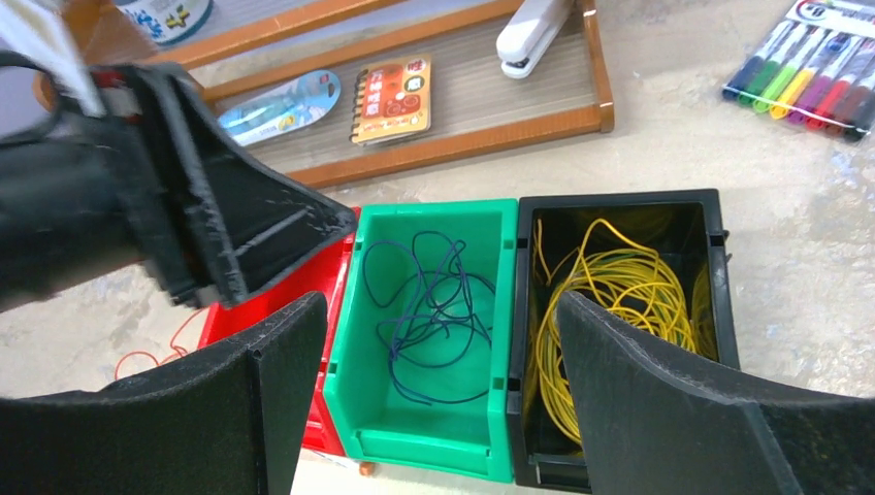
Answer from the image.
> Reading the image from right to left, which do you come to first, the notebook @ (390, 99) or the stapler @ (531, 31)?
the stapler
> Suppose a coordinate system puts the stapler @ (531, 31) at a lower x than the notebook @ (390, 99). Toward which image side, right or left, does x increase?
left
> When adding a border on one side to centre the black bin @ (619, 206), which side is left without a border, left or right?
left
